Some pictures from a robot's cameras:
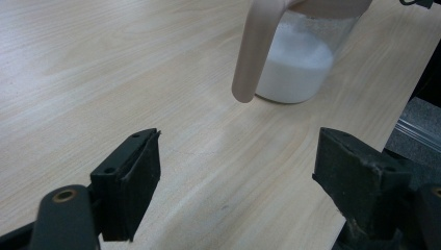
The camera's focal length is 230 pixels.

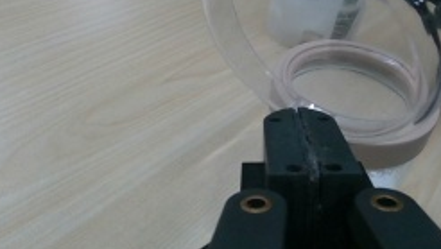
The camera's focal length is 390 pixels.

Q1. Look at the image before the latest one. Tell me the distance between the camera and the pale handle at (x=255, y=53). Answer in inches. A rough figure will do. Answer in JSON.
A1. {"value_in": 5}

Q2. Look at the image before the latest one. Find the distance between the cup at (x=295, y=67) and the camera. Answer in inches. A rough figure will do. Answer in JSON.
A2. {"value_in": 7}

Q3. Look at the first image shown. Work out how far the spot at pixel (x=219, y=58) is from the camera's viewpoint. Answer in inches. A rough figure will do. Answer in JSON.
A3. {"value_in": 9}

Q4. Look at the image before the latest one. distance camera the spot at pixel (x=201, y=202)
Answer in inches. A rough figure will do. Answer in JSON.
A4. {"value_in": 5}

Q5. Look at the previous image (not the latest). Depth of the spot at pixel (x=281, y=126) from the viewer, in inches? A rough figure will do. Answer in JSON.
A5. {"value_in": 7}

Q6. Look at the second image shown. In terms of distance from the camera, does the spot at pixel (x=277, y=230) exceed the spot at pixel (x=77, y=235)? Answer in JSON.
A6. {"value": false}

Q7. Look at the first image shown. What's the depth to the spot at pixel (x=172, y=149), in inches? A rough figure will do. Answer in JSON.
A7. {"value_in": 6}

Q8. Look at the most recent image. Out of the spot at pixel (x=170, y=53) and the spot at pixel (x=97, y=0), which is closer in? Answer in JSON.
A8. {"value": "spot at pixel (x=170, y=53)"}

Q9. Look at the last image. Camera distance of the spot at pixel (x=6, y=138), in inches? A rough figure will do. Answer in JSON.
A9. {"value_in": 11}

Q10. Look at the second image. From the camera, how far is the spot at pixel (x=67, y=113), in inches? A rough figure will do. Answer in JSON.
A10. {"value_in": 12}

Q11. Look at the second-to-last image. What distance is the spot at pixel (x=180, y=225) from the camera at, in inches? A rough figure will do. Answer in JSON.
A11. {"value_in": 5}

